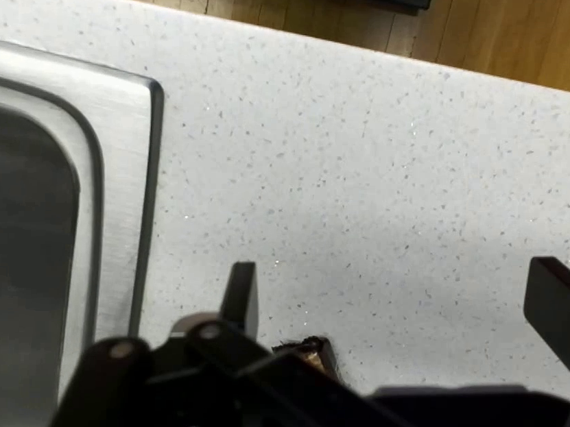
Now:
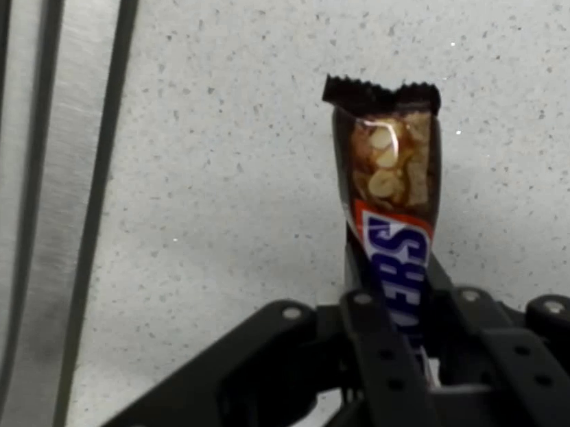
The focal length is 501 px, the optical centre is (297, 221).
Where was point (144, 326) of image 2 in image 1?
out of view
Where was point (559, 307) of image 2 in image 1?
on the gripper
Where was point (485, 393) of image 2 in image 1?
on the gripper
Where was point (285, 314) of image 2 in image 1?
on the gripper
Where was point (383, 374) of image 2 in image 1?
on the gripper
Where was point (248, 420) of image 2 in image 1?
on the gripper
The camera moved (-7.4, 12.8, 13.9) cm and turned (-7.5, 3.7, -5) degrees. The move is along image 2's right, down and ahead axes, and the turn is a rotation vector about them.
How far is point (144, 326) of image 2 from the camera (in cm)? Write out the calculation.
In image 1: out of view, so can't triangulate
Depth ≈ 26.6 cm
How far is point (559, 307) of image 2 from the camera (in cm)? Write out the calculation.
In image 1: it moves with the camera, so can't triangulate
Depth ≈ 11.8 cm
